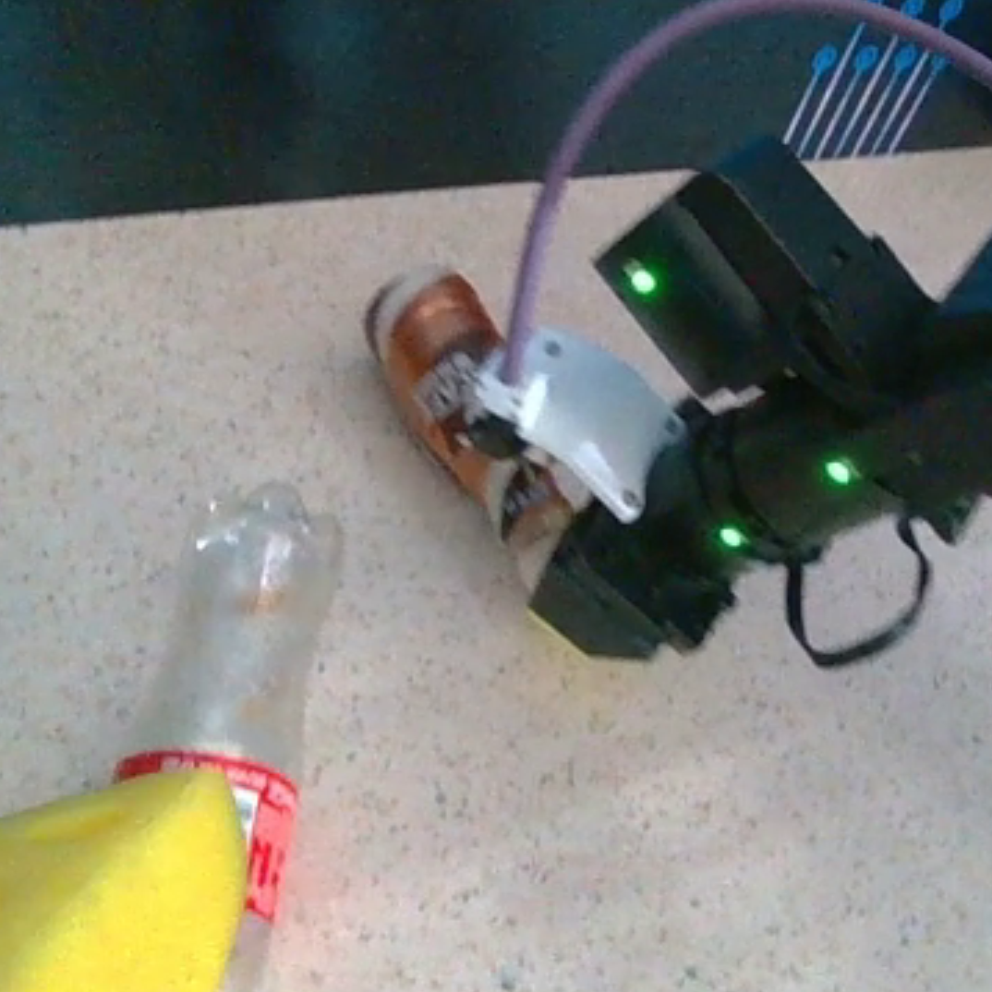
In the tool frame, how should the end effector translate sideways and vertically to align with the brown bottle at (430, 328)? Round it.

Aligning the claw with the brown bottle at (430, 328) in the tool frame takes 10 cm left and 11 cm down.

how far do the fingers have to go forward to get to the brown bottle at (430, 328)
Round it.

39 cm.

